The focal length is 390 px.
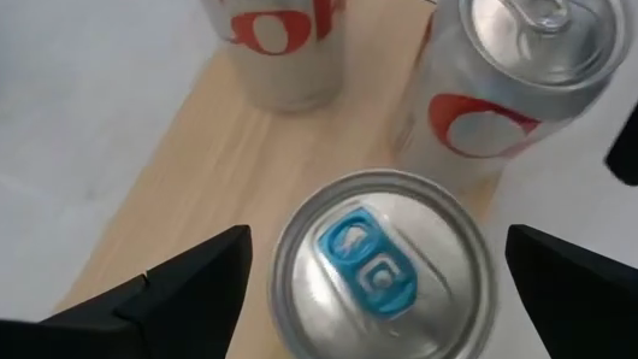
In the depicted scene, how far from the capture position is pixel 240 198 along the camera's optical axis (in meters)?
0.24

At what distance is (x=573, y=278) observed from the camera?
77 mm

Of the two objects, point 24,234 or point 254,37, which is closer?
point 254,37

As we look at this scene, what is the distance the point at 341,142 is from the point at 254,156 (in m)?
0.06

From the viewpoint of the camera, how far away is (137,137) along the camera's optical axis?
0.995 feet

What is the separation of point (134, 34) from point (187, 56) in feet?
0.15

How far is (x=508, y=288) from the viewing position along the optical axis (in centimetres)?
27.8

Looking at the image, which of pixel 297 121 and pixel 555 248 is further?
pixel 297 121

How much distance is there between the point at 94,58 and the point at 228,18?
0.21m

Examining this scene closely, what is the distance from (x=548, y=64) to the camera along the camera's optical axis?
121mm

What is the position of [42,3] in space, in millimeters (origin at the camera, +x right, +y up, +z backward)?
(-221, 142, -323)

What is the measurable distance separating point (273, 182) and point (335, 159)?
0.134ft

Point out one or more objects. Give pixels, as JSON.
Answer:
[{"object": "blue can", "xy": [384, 280]}]

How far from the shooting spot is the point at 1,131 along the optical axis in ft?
0.99

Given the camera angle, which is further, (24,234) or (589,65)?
(24,234)

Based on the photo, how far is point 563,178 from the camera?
0.930 feet

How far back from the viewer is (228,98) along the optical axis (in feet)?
0.83

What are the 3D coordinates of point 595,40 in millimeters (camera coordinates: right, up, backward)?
(91, 46, -121)
